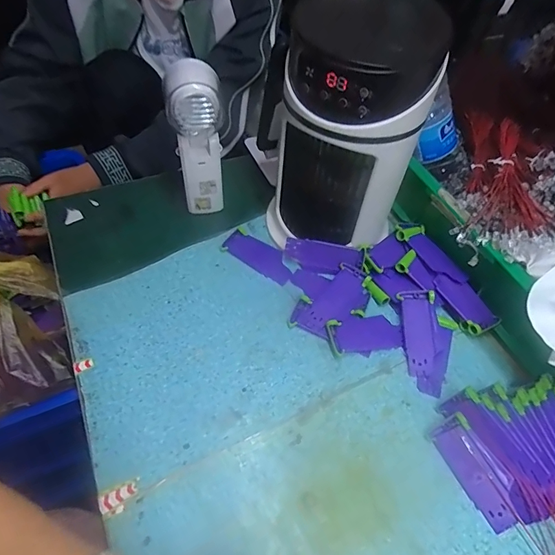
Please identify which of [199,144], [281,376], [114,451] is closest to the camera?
[114,451]

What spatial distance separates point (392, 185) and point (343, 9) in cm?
16.2

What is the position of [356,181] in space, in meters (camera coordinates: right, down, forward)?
(0.076, -0.091, 0.394)

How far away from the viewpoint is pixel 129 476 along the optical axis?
1.075 ft

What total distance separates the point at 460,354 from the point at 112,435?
1.122ft

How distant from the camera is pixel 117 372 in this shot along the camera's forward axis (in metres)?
0.383

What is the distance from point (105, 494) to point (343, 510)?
0.190m

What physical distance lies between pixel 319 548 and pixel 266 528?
0.043 meters

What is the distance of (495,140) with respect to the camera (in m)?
0.451

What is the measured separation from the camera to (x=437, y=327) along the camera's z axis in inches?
16.63

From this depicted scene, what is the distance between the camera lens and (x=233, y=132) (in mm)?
744

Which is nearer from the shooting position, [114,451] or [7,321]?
[114,451]

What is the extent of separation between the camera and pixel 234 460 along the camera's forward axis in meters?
0.341

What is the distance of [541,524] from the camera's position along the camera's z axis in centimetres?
31.6

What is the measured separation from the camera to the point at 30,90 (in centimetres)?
74.6

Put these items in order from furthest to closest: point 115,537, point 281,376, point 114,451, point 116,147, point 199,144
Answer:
point 116,147 > point 199,144 > point 281,376 > point 114,451 > point 115,537

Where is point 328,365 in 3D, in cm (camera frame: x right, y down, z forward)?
(5.0, 8.7, 40.0)

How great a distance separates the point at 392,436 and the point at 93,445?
259 millimetres

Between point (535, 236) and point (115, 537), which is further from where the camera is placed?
point (535, 236)

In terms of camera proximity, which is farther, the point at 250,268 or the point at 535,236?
the point at 250,268

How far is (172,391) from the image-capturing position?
0.375 meters

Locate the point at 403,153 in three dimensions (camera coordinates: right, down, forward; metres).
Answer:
(0.118, -0.115, 0.384)

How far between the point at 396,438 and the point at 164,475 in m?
0.203
